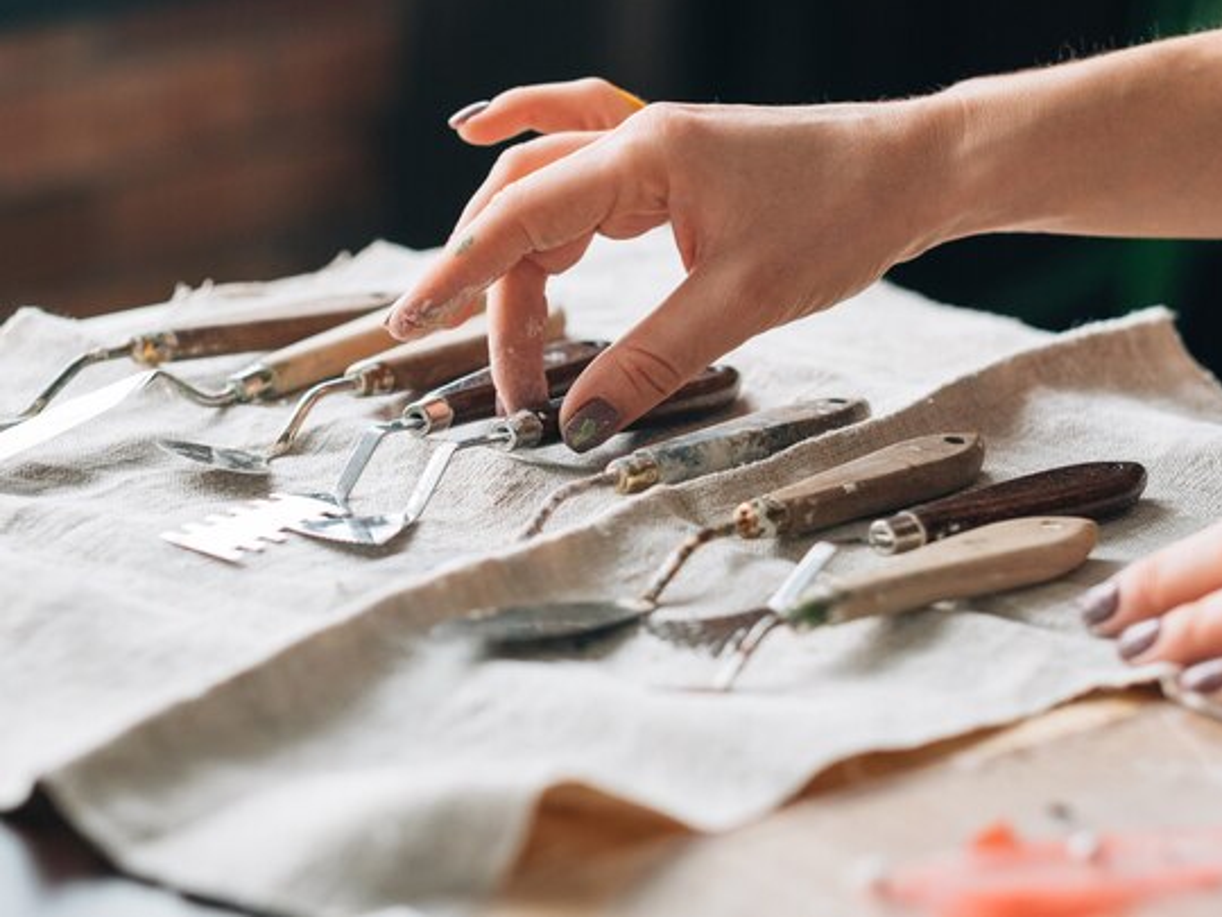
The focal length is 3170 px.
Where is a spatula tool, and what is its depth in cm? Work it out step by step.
Pixel: (412, 422)
Edges: (186, 549), (607, 345)
Size in pixels = sqrt((607 - 186)^2 + (549 - 345)^2) = 468 px
True size ≈ 16.1 cm
Distance = focal length * true size / size in pixels = 3170 * 16.1 / 468 = 109.1 cm
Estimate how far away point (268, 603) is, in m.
0.98
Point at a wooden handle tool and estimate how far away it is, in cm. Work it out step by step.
Pixel: (922, 580)
Edges: (713, 680), (1094, 530)
Size in pixels = sqrt((1094 - 713)^2 + (680 - 530)^2) = 409 px
True size ≈ 12.6 cm
Distance = focal length * true size / size in pixels = 3170 * 12.6 / 409 = 97.7 cm
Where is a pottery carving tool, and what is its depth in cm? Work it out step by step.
Pixel: (763, 519)
Edges: (478, 637), (980, 442)
Size in pixels = sqrt((980 - 478)^2 + (637 - 442)^2) = 539 px
True size ≈ 17.6 cm
Distance = focal length * true size / size in pixels = 3170 * 17.6 / 539 = 103.5 cm
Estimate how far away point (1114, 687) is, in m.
0.93
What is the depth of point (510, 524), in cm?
106.0
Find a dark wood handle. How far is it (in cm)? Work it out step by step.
Pixel: (1037, 496)
Edges: (906, 512), (1143, 478)
Size in pixels = sqrt((1143 - 906)^2 + (512 - 478)^2) = 239 px
True size ≈ 7.9 cm
Distance = focal length * true size / size in pixels = 3170 * 7.9 / 239 = 104.8 cm
